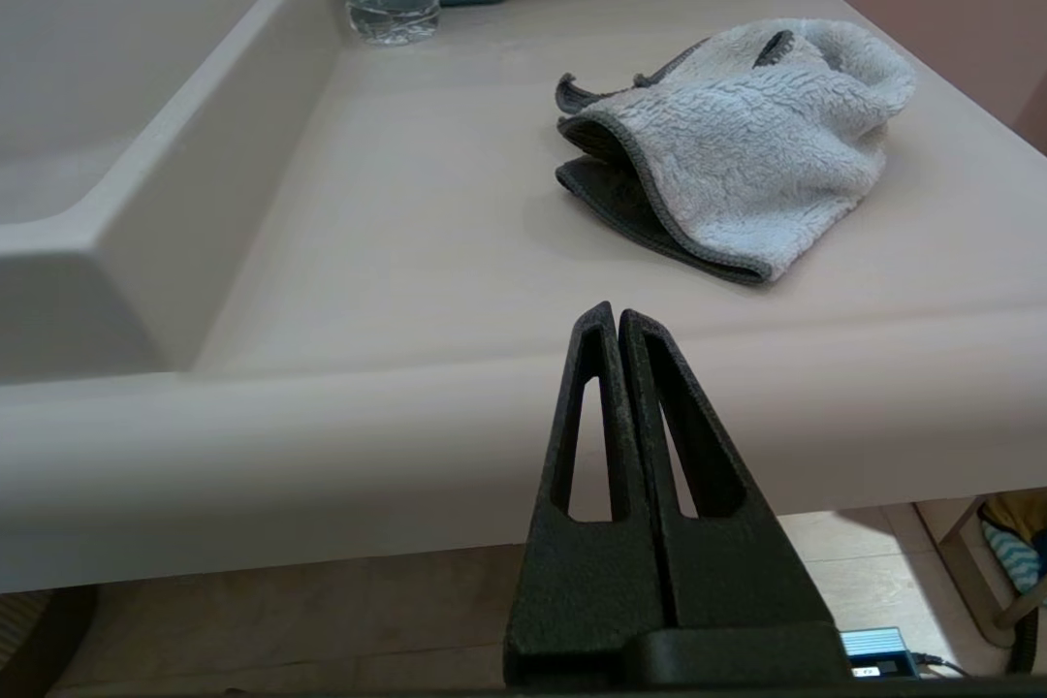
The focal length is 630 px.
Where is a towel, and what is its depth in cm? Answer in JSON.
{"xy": [760, 146], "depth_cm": 24.0}
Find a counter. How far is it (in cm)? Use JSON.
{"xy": [419, 212], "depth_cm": 28.8}
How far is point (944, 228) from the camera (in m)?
0.262
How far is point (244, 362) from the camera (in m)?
0.223
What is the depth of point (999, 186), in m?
0.281
